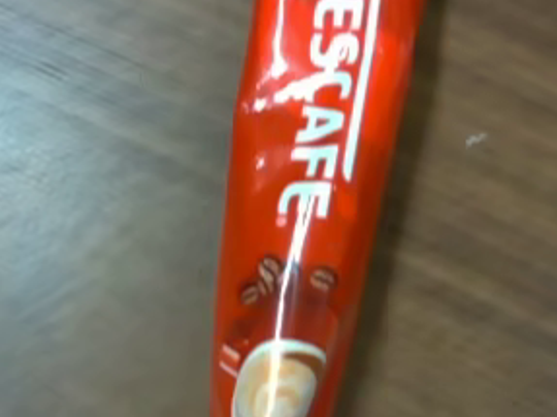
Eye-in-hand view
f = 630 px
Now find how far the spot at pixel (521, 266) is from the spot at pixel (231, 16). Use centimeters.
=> 6.7
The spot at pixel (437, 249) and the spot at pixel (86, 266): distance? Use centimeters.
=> 6.0
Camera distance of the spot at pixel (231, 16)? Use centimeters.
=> 11.6
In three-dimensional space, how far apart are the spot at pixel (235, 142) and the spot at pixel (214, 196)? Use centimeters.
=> 1.3
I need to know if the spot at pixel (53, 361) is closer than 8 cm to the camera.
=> no
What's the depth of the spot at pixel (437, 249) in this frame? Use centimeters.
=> 10.7
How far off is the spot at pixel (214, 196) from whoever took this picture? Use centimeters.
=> 10.9
